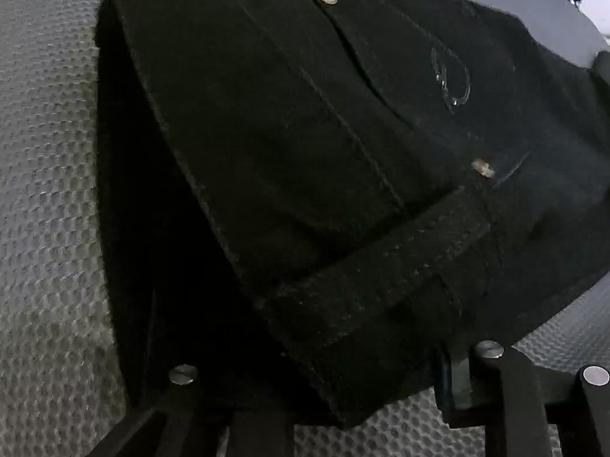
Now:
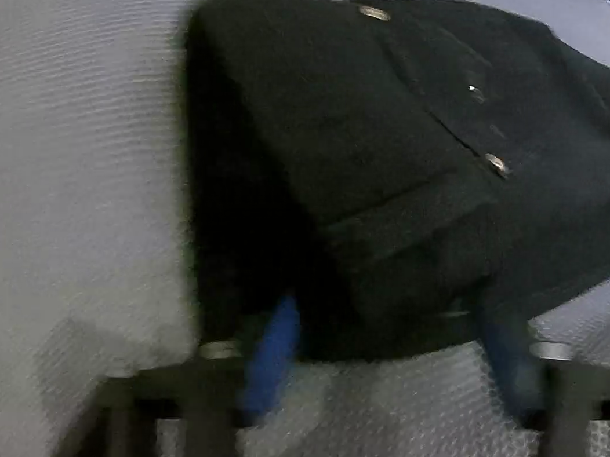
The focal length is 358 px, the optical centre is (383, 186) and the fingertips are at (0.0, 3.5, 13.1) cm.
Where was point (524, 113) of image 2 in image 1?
[501, 116]
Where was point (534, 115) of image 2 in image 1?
[512, 118]
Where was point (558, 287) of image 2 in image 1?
[541, 302]
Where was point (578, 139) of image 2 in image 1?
[557, 143]
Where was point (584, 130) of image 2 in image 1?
[561, 133]
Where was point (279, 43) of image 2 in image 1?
[213, 31]
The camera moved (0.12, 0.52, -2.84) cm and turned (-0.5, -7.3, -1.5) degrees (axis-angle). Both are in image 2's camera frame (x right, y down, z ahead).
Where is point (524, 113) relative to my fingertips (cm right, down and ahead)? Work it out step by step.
In image 1: (501, 116)
Lens distortion: too large to triangulate
Estimated depth ≈ 26.3 cm
Right of the camera ≈ 11.1 cm
Down from the camera ≈ -5.8 cm
Offset = (right, down, depth) − fingertips = (11.1, -5.8, 26.3) − (0.0, 3.5, 13.1) = (11.1, -9.3, 13.2) cm
Between the fingers? no
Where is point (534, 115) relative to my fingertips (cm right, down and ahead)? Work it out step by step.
In image 1: (512, 118)
Lens distortion: too large to triangulate
Estimated depth ≈ 26.9 cm
Right of the camera ≈ 12.3 cm
Down from the camera ≈ -5.8 cm
Offset = (right, down, depth) − fingertips = (12.3, -5.8, 26.9) − (0.0, 3.5, 13.1) = (12.3, -9.3, 13.8) cm
Between the fingers? no
